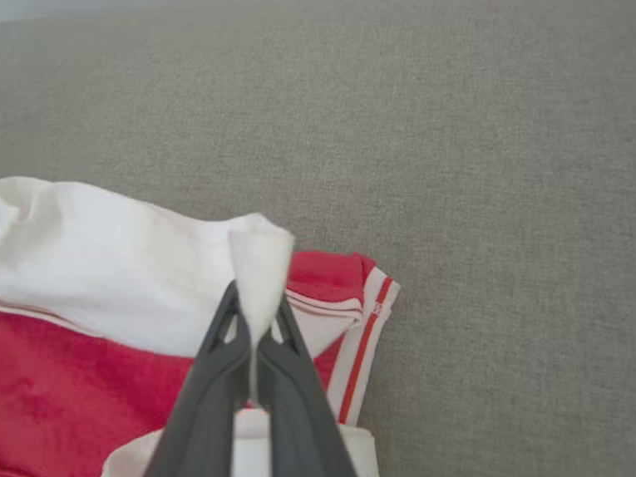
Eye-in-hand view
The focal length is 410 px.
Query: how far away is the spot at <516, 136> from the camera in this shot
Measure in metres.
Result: 0.23
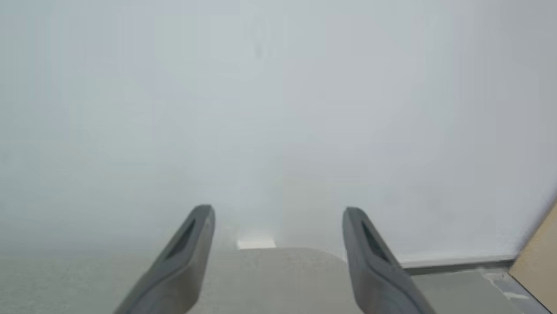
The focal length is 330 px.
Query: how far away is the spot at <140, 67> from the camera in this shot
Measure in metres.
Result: 0.46
